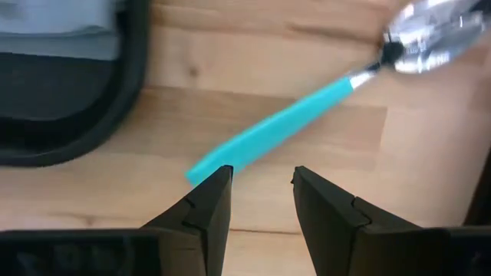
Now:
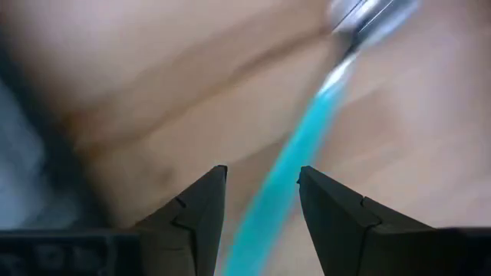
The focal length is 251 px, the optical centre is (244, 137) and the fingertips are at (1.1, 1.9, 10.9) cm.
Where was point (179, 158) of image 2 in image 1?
[212, 64]
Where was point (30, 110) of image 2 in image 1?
out of view
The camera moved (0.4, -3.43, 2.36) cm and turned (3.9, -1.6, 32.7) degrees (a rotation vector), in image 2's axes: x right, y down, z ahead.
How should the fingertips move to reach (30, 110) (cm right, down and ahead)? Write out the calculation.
Same point in image 1: out of view, so can't triangulate
Estimated depth ≈ 10.4 cm
Right of the camera = (x - centre x) * depth / focal length = (30 - 244) * 10.4 / 251 = -8.9 cm
Down from the camera = (y - centre y) * depth / focal length = (110 - 137) * 10.4 / 251 = -1.1 cm
Offset = (right, down, depth) - fingertips = (-8.9, -1.1, 10.4) - (1.1, 1.9, 10.9) = (-10.0, -3.0, -0.5) cm
Between the fingers? no
